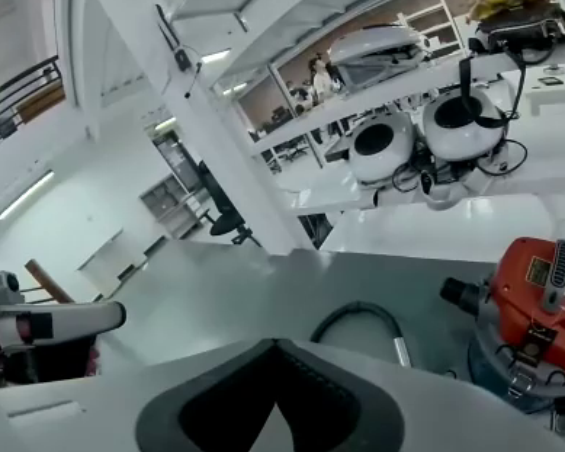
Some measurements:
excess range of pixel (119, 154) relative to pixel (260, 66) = 7.2 ft
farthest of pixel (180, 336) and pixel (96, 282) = pixel (96, 282)
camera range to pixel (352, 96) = 2.5 ft
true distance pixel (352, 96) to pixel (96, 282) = 14.2 ft
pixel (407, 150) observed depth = 2.6 ft
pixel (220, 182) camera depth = 4.3 ft
